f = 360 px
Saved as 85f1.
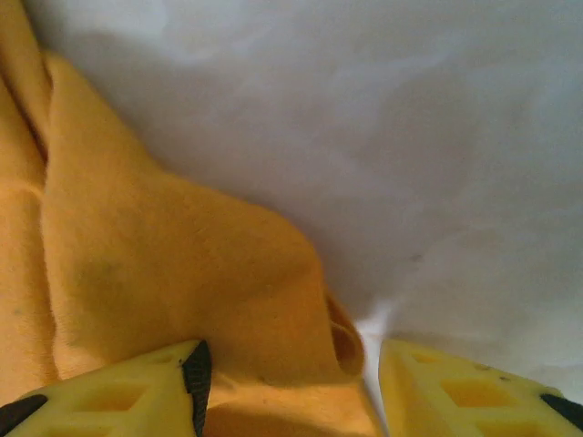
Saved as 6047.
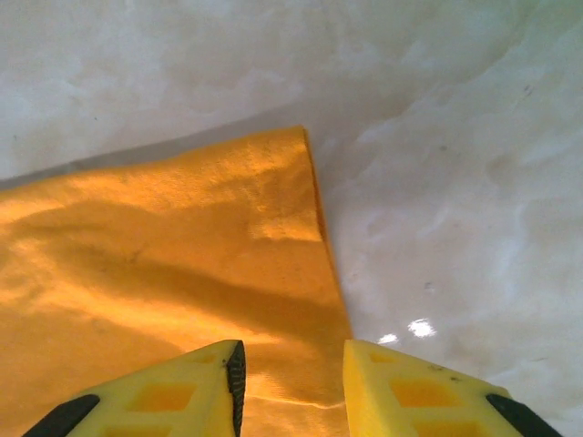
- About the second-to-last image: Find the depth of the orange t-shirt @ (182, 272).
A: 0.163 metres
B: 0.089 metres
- B
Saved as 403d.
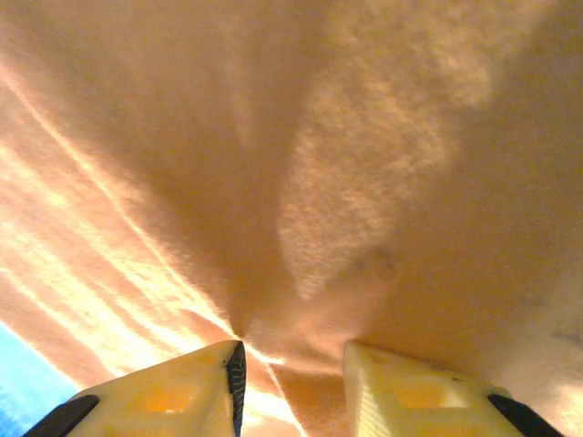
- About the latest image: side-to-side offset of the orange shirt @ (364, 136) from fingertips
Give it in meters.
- right: 0.012 metres
